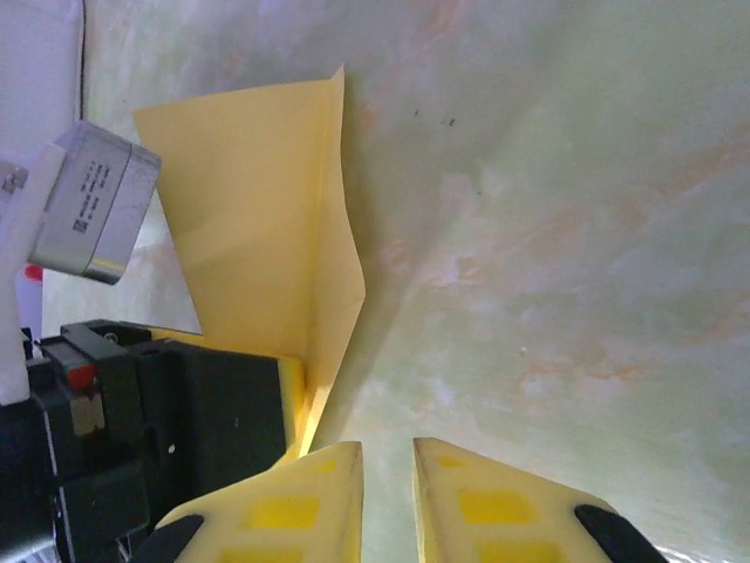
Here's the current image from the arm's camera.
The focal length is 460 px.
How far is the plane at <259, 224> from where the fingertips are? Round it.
13cm
